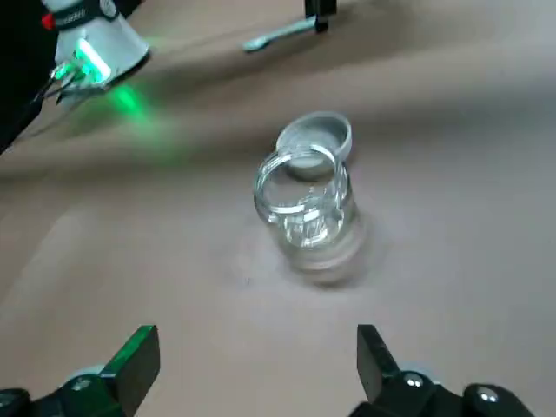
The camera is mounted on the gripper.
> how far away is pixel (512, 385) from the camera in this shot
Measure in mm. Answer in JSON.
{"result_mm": 201}
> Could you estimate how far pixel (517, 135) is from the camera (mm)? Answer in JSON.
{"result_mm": 311}
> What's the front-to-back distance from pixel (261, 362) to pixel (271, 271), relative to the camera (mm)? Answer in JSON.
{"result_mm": 48}
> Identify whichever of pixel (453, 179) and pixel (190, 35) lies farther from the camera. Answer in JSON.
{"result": "pixel (190, 35)"}
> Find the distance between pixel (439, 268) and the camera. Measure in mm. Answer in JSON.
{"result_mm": 258}
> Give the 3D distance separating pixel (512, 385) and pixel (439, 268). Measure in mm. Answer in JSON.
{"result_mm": 85}
